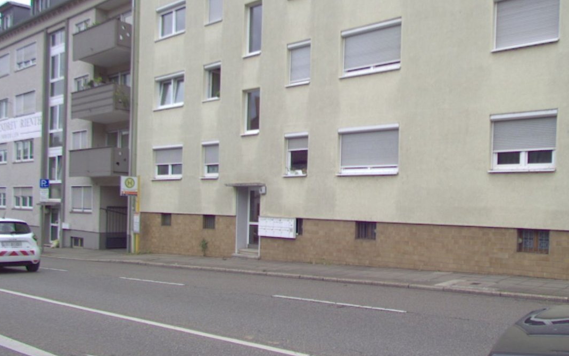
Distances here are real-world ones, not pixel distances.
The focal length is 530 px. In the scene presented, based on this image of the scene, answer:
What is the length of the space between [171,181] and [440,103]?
41.0ft

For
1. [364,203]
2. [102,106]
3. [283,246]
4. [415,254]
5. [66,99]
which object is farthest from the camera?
[66,99]

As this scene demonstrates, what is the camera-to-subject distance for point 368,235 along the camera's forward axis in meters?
15.4

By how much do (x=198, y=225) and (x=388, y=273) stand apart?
9575 mm

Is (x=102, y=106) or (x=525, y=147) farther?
(x=102, y=106)

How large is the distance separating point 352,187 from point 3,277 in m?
9.67

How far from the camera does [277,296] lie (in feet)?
33.6

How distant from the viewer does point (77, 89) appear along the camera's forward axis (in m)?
29.5

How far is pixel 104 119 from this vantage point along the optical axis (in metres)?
26.6

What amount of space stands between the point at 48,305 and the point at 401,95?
32.7ft

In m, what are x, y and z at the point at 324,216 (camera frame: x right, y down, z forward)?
(1.27, 1.15, 16.44)

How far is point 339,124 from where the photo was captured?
1620 centimetres

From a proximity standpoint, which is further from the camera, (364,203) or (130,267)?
(130,267)

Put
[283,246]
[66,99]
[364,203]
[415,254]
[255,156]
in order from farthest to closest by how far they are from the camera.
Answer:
1. [66,99]
2. [255,156]
3. [283,246]
4. [364,203]
5. [415,254]

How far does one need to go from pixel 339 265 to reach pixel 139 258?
9620mm

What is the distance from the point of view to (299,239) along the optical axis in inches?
677

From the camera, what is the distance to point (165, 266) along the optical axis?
1852 centimetres

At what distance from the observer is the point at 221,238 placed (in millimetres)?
20038

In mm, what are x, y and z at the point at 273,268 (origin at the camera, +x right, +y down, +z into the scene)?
(-318, 2710, 16328)

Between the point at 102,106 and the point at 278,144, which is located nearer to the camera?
the point at 278,144

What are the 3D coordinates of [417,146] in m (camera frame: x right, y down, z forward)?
(3.63, -0.82, 14.17)

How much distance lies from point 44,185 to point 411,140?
19740 millimetres

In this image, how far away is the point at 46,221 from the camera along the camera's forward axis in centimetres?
3147
